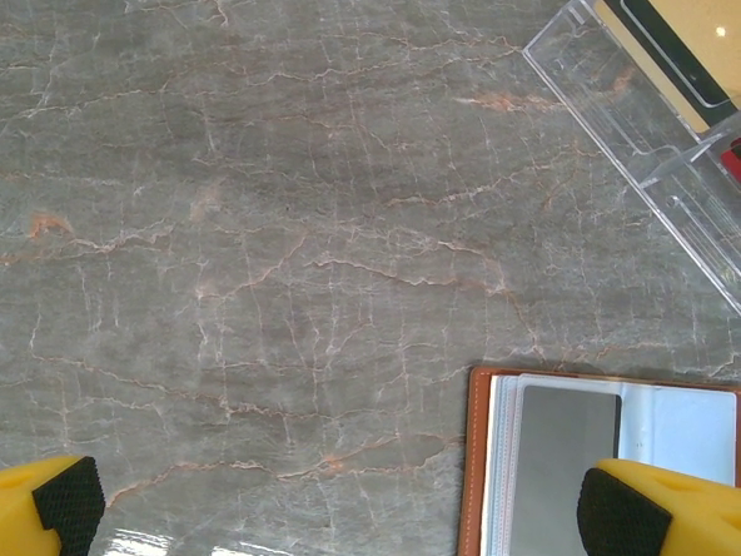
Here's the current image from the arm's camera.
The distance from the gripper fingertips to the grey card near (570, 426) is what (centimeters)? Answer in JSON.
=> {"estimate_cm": 19.4}
